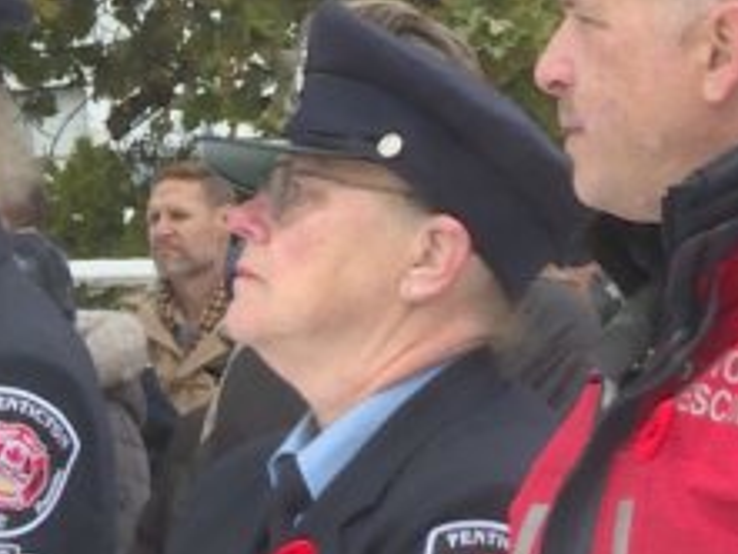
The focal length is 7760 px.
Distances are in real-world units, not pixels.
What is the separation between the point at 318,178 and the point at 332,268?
0.46ft

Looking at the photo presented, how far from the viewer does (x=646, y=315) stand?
305 inches

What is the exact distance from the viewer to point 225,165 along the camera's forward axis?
10.4 metres

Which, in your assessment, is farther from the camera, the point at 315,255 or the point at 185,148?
the point at 185,148

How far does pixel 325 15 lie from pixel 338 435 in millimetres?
611

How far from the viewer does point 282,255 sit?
870 cm

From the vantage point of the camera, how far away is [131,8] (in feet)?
82.6

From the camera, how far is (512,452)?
842 cm

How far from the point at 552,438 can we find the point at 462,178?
1.76 feet

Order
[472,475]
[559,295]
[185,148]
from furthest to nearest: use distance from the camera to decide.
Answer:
1. [185,148]
2. [559,295]
3. [472,475]

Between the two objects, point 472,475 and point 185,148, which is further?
point 185,148

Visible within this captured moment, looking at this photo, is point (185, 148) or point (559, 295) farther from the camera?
point (185, 148)

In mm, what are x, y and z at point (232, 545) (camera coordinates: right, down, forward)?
(-152, 298, 8614)

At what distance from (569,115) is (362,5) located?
200cm

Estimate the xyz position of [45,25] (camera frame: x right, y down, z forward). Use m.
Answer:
(-1.03, -0.80, 24.62)

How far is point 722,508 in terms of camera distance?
286 inches

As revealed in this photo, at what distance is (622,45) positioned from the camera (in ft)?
25.5

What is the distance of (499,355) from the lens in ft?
28.5

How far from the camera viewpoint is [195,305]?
19093 millimetres

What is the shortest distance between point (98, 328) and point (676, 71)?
8.79 m

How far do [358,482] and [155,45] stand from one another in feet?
54.8

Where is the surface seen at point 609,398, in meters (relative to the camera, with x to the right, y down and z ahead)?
(0.24, 0.12, 7.62)

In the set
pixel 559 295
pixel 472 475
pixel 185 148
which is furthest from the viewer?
pixel 185 148
